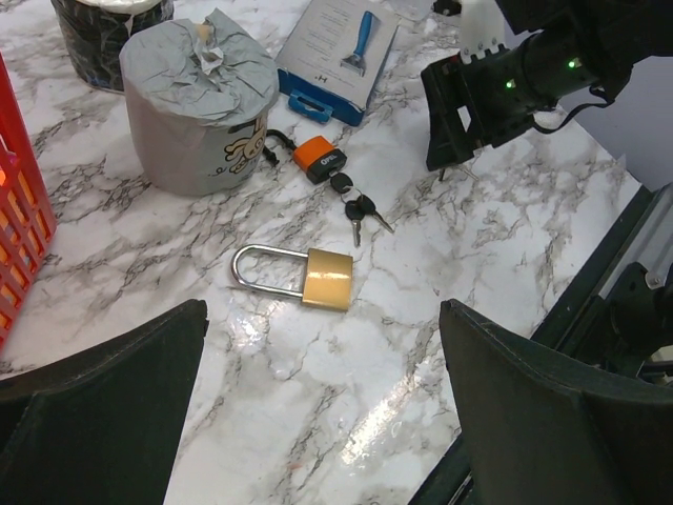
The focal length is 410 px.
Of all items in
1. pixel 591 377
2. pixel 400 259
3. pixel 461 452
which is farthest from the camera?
pixel 400 259

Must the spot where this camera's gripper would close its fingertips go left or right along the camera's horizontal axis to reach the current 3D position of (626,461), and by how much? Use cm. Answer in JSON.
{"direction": "right", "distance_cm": 4.6}

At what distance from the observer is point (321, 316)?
392 millimetres

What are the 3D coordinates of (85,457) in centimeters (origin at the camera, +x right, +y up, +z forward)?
(-5.0, -3.9, 8.0)

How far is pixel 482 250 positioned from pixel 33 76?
504 mm

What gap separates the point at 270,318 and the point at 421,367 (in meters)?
0.154

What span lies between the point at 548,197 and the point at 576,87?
248mm

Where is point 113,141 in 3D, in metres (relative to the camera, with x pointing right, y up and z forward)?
(-0.221, 0.113, 0.398)

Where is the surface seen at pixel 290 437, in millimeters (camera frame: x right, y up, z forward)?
(-41, -150, 343)

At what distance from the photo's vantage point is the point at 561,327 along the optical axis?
0.472 metres

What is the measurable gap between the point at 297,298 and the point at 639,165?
1.998ft

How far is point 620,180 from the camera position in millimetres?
610

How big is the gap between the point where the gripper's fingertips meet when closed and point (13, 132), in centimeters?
22.5

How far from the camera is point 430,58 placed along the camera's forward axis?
23.26 inches

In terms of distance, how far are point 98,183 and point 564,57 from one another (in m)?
0.409

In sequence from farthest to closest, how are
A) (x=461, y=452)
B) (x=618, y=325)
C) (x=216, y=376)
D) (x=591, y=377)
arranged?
(x=618, y=325) > (x=461, y=452) > (x=216, y=376) > (x=591, y=377)

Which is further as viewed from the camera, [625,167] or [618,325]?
[625,167]

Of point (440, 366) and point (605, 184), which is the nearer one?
point (440, 366)

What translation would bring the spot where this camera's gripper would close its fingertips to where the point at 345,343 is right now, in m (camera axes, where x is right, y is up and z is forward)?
(0.012, -0.062, 0.239)

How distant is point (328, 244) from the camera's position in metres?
0.424

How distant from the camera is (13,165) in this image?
0.805ft

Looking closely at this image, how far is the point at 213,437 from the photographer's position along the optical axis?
1.070ft

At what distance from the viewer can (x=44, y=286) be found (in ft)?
1.089

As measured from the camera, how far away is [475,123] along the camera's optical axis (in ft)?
1.312

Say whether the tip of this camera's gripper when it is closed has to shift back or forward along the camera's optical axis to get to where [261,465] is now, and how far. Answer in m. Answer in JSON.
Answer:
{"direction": "forward", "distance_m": 0.179}

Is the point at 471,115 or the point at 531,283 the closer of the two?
the point at 471,115

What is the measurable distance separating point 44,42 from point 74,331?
30.8 cm
